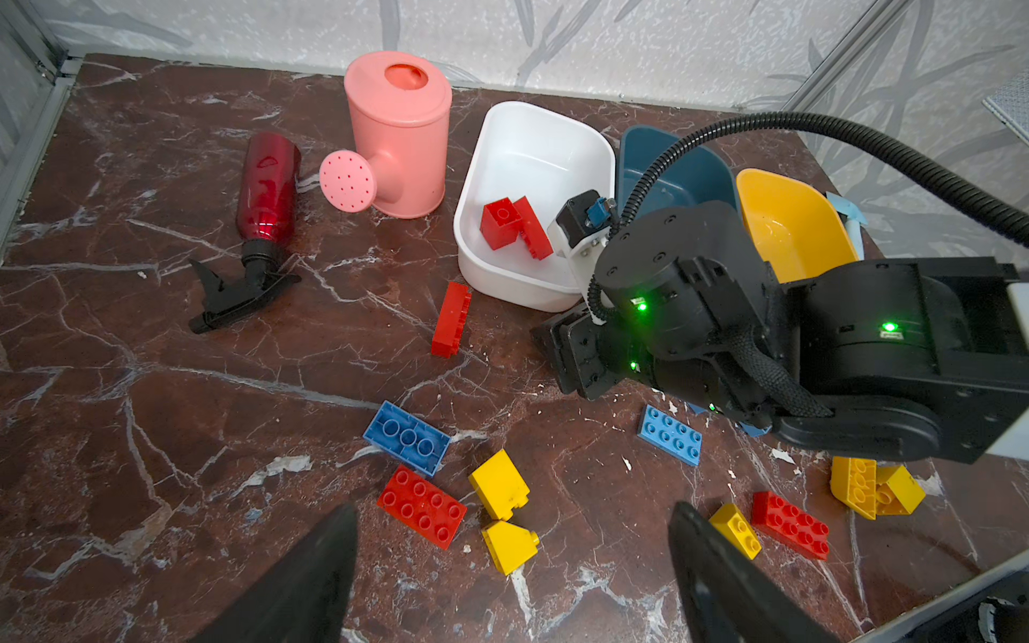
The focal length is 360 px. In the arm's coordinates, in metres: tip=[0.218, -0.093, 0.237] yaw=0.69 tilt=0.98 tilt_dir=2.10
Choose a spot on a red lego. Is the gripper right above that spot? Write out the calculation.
Red lego: pixel (412, 501)
Where the gripper would land: (445, 531)
Gap right in the picture ~ -0.026 m
Gap up in the picture ~ 0.019 m
Picture right, in the arm's axes = (cos(yaw), sin(yaw)) = (cos(0.69), sin(0.69)) = (0.771, 0.637)
Picture up, in the arm's axes = (-sin(yaw), cos(yaw)) = (-0.637, 0.771)
Move = gap right * picture right + gap up * picture up = -0.026 * (0.771, 0.637) + 0.019 * (-0.637, 0.771) = (-0.032, -0.002) m
Target = tip + move = (0.218, -0.093) + (-0.032, -0.002) = (0.186, -0.095) m
Length of the move = sqrt((-0.032)**2 + (-0.002)**2) = 0.032 m
Lined up (within 0.02 m)? 0.032 >= 0.02, so no
